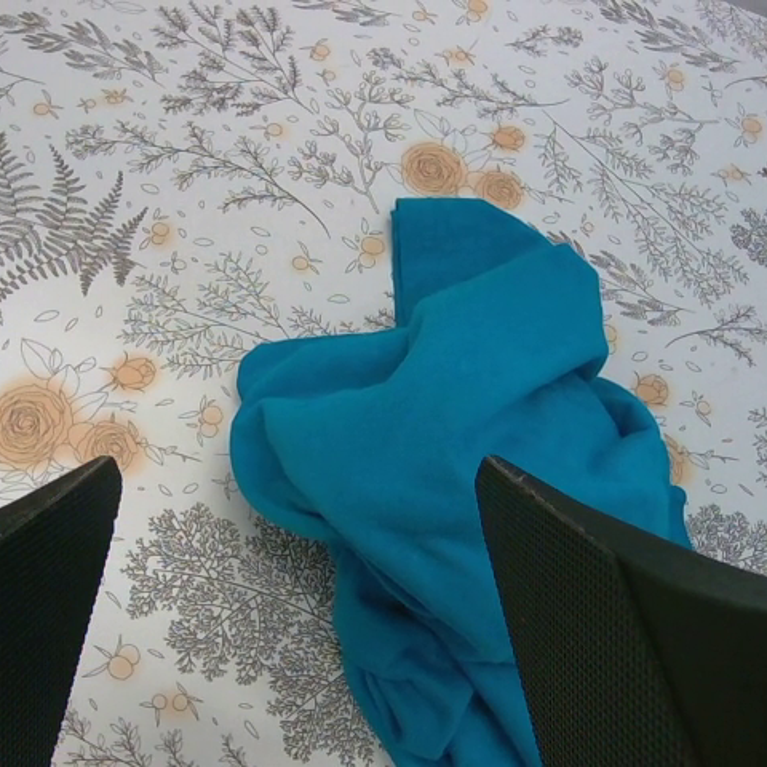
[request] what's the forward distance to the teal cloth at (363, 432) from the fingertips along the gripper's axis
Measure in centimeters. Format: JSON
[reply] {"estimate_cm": 5}
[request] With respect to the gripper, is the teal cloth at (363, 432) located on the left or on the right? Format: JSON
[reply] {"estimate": "right"}
